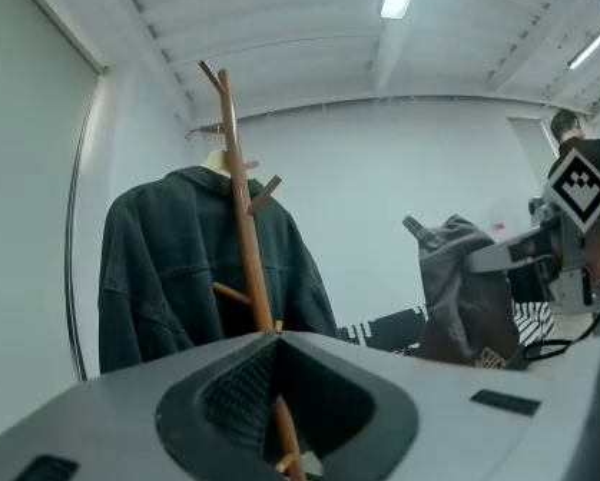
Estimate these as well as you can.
Prompt: Looking at this photo, what's the depth of the stand located at (244,214) in m?
Response: Approximately 0.41 m.

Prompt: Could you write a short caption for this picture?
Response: A robot's view of a dark jacket on a wooden coat stand while a gripper holds up a grey garment.

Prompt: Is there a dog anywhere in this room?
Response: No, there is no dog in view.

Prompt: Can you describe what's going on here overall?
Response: In a white-walled room with ceiling lights, a dark jacket hangs on a hanger by a wooden coat stand. To the right, a robotic arm marked with a black-and-white diamond pattern is holding a grey garment. A person with dark hair is partly visible at the right edge.

Prompt: Could you estimate how far point (420,327) is from the camera in m?
Response: It's 1.80 m away.

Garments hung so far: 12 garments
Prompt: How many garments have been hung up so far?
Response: So far, 12 garments have been hung.

Prompt: Point (105,76) or point (405,42), which one's closer?
Response: The closer one is point (105,76).

